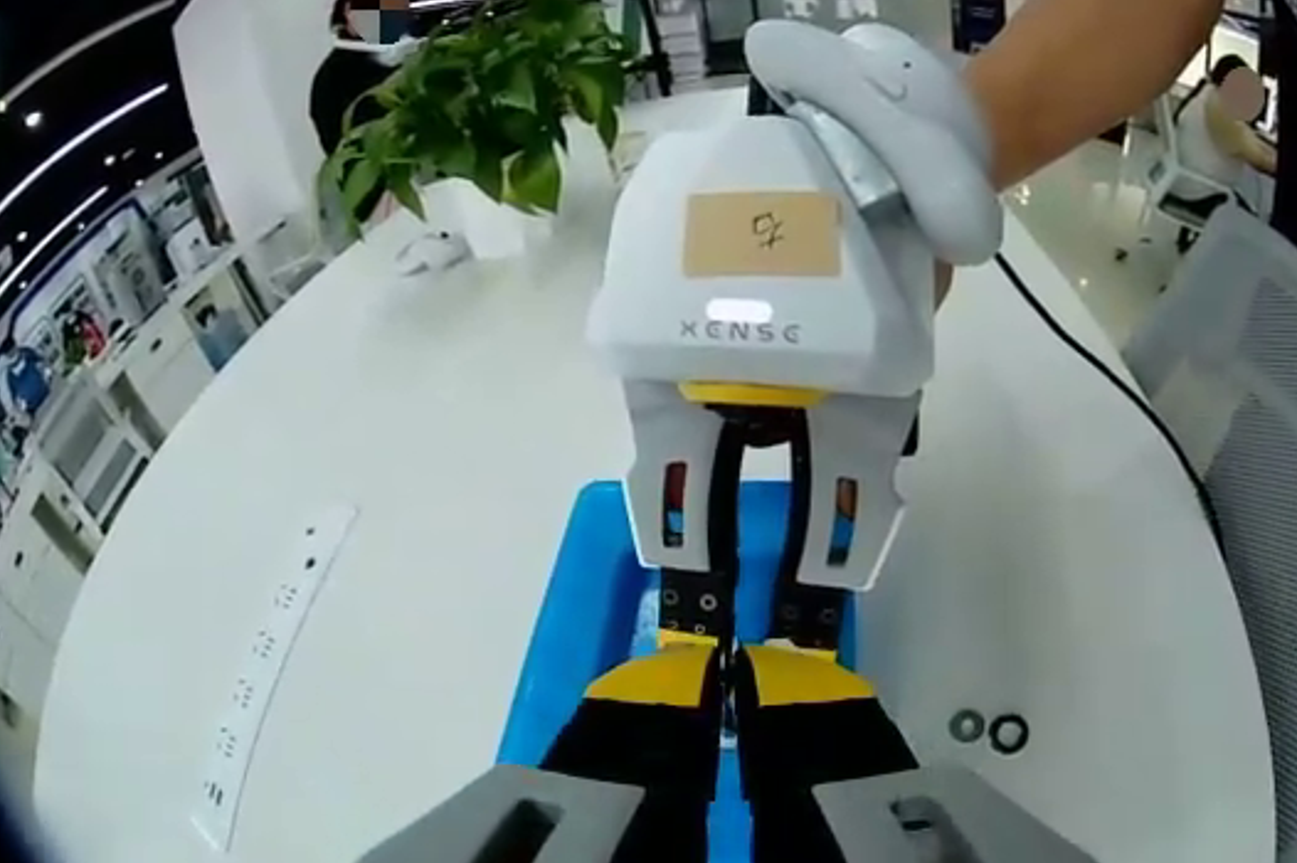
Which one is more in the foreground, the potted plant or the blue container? The blue container
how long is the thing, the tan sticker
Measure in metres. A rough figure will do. 0.03 metres
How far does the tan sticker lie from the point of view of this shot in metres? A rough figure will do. 0.09 metres
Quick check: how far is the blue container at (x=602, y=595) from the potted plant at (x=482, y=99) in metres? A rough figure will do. 0.46 metres
